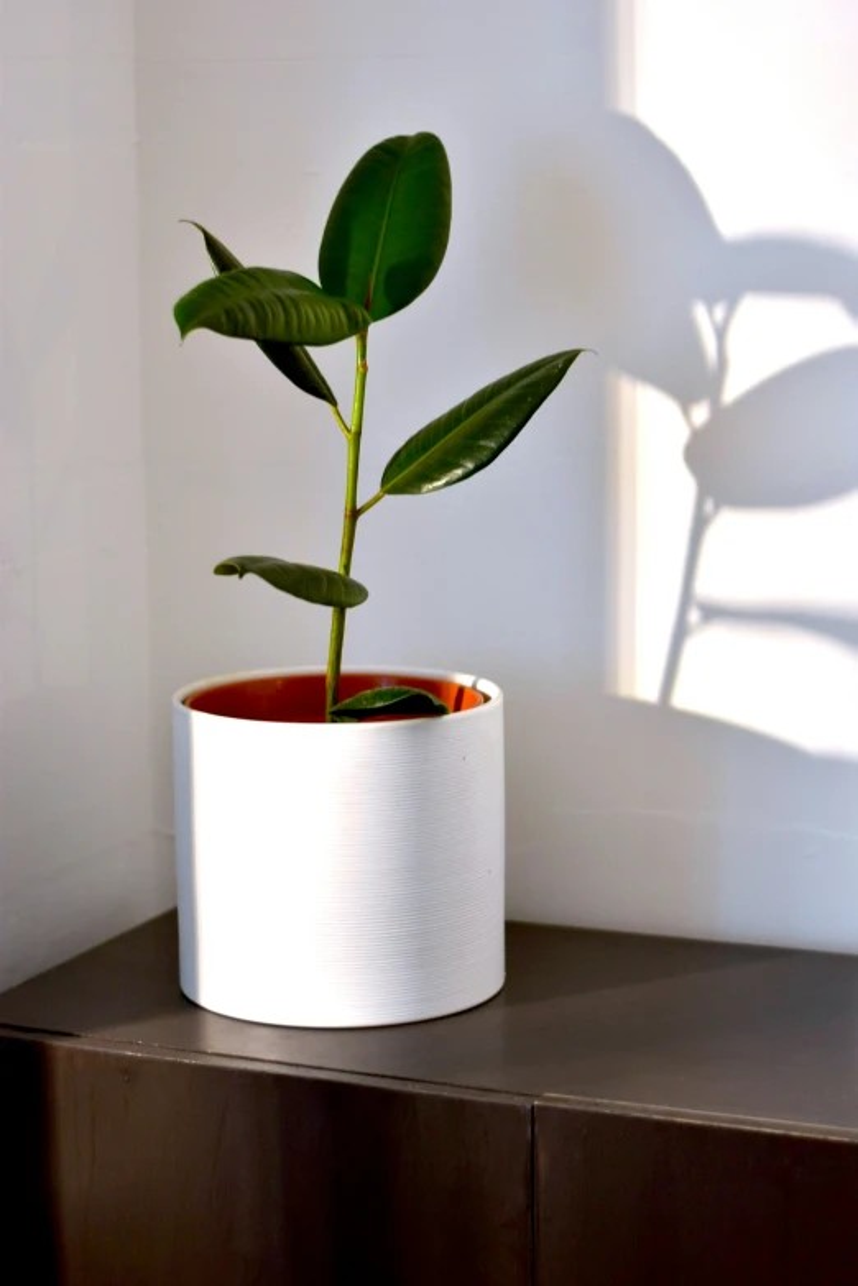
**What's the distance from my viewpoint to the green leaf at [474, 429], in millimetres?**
Approximately 1052mm.

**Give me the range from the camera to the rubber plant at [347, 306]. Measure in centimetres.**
Approximately 103cm.

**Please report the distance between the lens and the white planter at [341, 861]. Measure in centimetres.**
Its depth is about 104cm.

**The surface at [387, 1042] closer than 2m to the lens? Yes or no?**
yes

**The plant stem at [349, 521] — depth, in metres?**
About 1.08m from the camera.

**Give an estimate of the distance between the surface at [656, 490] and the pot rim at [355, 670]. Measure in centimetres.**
I get 19cm.

